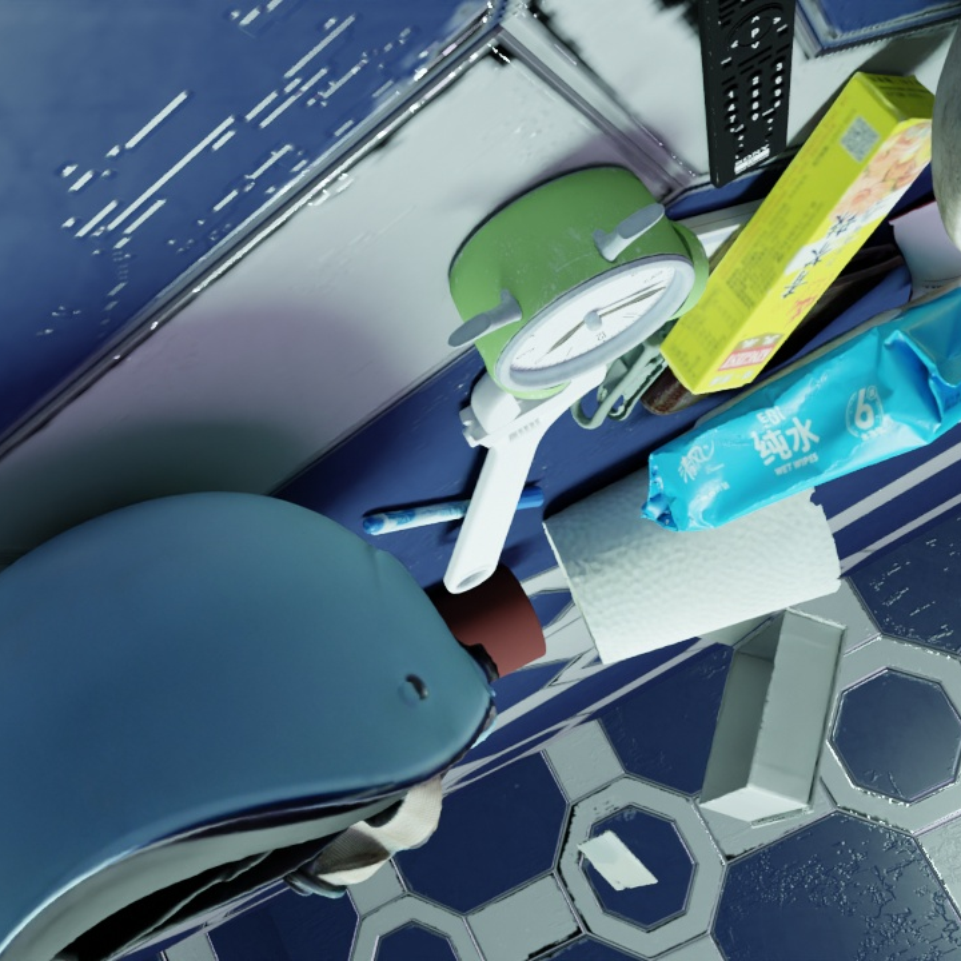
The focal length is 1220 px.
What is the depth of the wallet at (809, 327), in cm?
62.4
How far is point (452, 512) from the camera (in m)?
0.679
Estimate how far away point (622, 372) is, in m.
0.582
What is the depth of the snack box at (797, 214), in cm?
49.7
